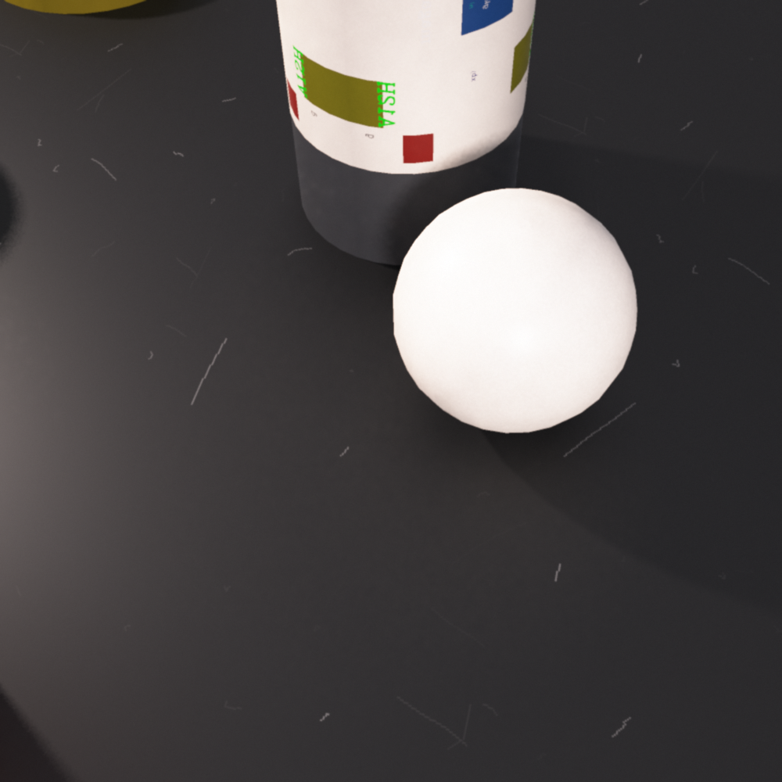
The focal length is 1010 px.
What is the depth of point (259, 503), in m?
0.282
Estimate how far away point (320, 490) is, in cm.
28.5
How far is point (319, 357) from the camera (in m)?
0.313
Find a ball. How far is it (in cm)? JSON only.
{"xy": [514, 310], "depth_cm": 24.5}
